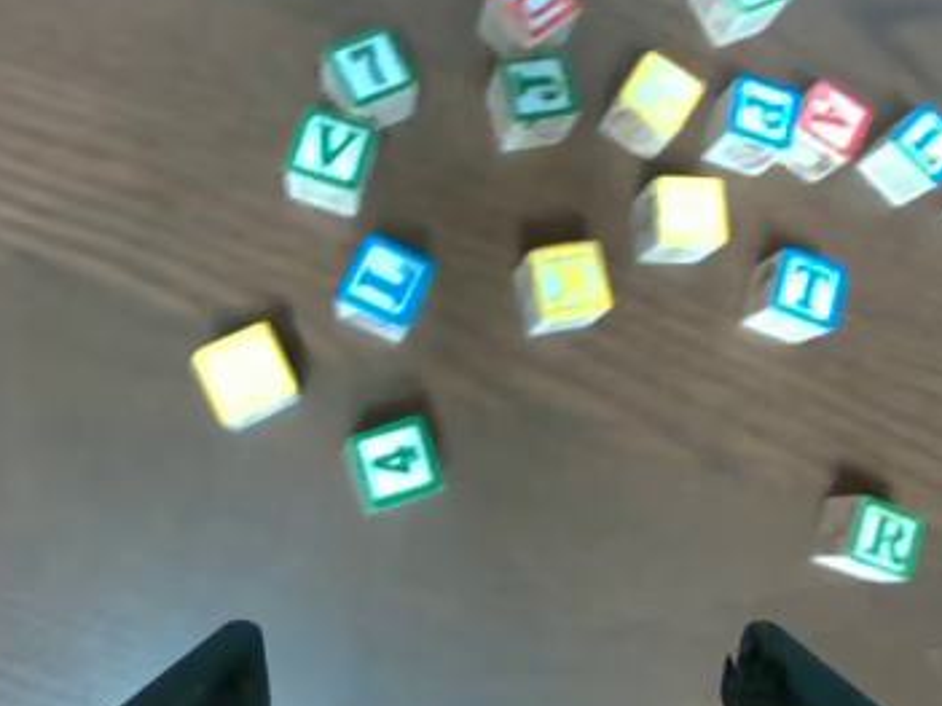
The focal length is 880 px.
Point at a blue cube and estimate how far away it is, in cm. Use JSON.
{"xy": [387, 280], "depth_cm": 34.5}
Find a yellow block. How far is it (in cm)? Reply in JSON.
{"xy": [661, 92], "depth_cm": 38.0}
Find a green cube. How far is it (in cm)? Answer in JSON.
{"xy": [393, 455], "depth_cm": 33.4}
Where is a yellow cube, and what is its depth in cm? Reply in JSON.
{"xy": [245, 371], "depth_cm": 32.9}
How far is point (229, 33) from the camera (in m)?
0.383
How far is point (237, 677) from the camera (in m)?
0.086
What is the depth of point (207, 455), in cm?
35.1
